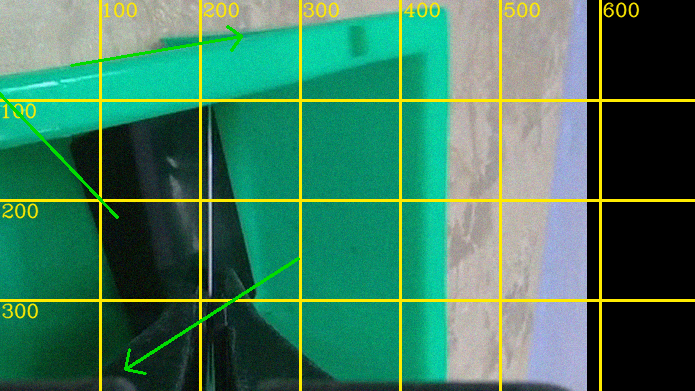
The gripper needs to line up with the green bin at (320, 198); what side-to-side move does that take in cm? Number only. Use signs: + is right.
3.5
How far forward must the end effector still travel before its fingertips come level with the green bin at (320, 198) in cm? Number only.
3.7
